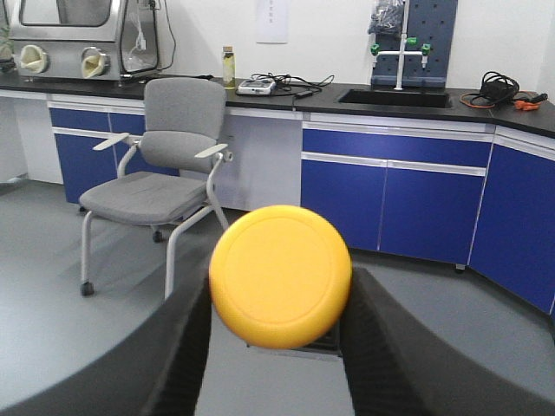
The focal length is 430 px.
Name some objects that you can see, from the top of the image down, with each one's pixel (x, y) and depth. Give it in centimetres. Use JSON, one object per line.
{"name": "white paper", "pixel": [271, 16], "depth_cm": 249.7}
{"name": "blue drying rack", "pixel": [432, 22], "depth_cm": 220.6}
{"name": "white lab faucet", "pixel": [375, 52], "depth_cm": 218.7}
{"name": "yellow bottle", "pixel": [228, 54], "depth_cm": 225.0}
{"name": "white electronic device", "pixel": [264, 86], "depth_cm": 214.0}
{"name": "coiled black cable", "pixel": [496, 87], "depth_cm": 190.6}
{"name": "black sink", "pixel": [360, 96], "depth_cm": 220.7}
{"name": "gray office chair", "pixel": [185, 116], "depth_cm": 198.8}
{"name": "blue cabinet", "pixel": [78, 128], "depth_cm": 235.5}
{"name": "blue cabinet", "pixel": [416, 193], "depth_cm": 190.2}
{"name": "blue cabinet", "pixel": [513, 246], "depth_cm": 173.4}

